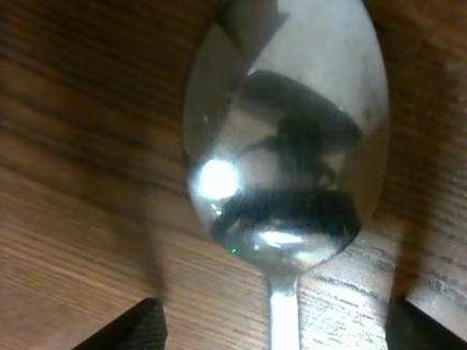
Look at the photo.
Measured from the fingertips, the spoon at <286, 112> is 5.6 centimetres away.
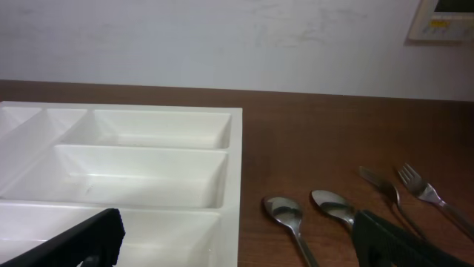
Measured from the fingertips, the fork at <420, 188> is 36.3 centimetres away.
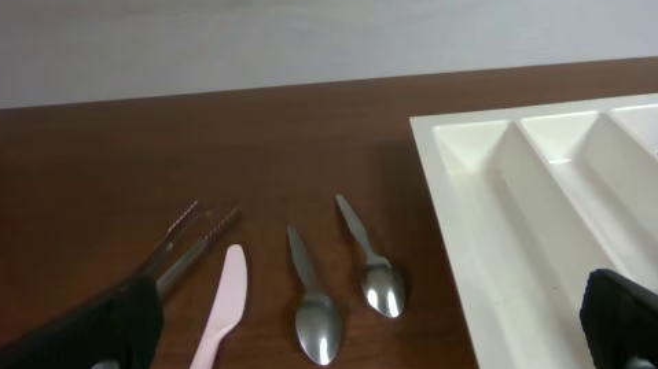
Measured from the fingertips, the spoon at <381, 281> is 21.2 centimetres away.
